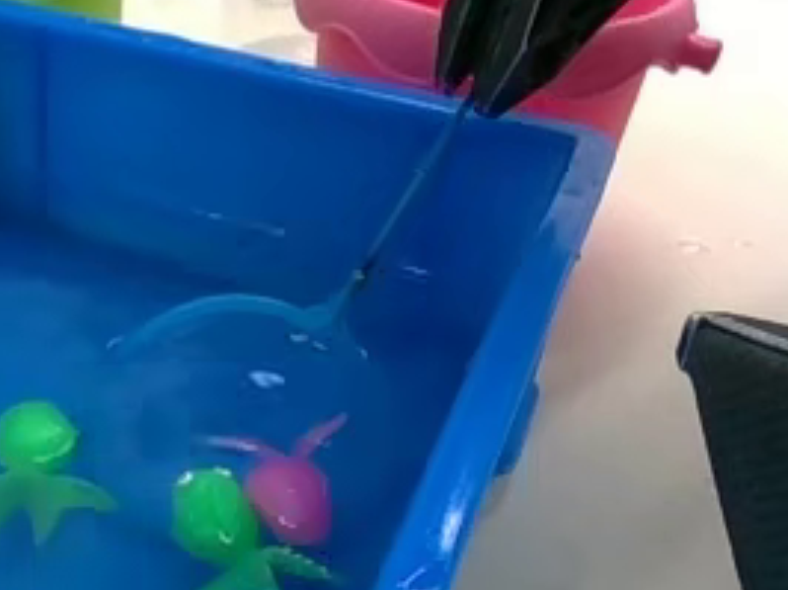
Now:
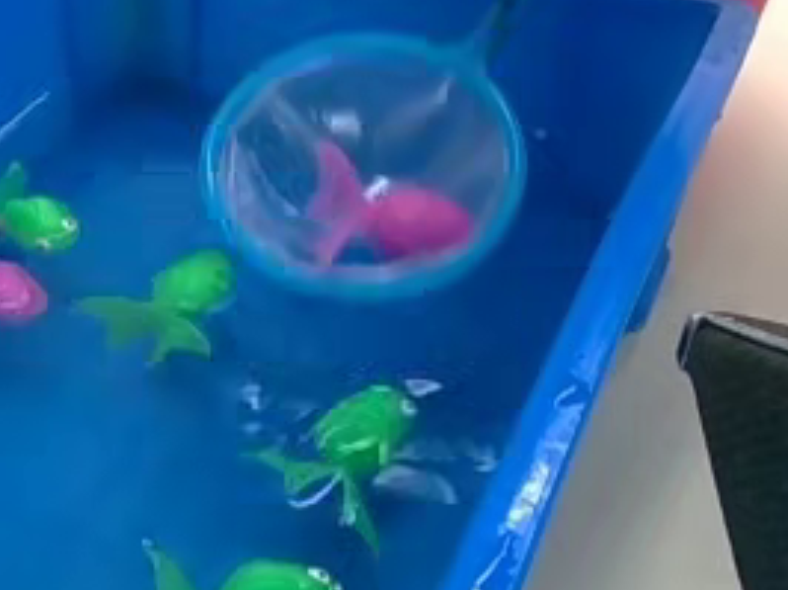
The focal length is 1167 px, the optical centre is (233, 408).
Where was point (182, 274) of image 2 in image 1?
[30, 421]
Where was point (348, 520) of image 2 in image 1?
moved
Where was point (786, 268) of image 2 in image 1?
[655, 400]
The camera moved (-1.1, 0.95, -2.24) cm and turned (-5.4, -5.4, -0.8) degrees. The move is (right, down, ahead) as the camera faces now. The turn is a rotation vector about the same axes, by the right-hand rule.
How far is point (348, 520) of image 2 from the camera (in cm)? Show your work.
Same point in image 1: it moved, so can't triangulate
Depth ~ 24.0 cm
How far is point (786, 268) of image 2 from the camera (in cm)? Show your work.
Same point in image 1: (655, 400)
Lens distortion: small
Without the rotation = (655, 400) rotated by (5.4, 5.4, 0.8) degrees = (788, 294)
Parallax in y = 294 - 268 = 26 px
Pixels from centre = 294 - 408 = -114 px
Depth = (focal length * move down - pixels from centre * move ahead) / parallax = (1167 * 0.95 - (-114) * (-2.24)) / 26 = (1108.65 - 255.36) / 26 = 853.29 / 26 = 32.8 cm
